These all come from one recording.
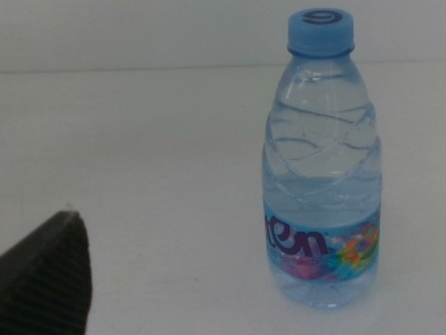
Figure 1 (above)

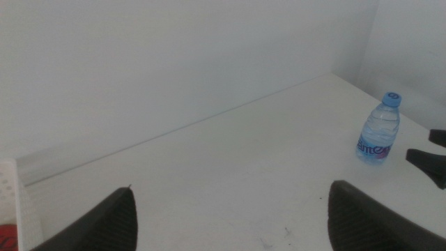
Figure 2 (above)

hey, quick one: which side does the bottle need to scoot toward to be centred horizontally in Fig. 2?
Left.
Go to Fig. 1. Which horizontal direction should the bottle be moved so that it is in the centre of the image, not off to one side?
Left.
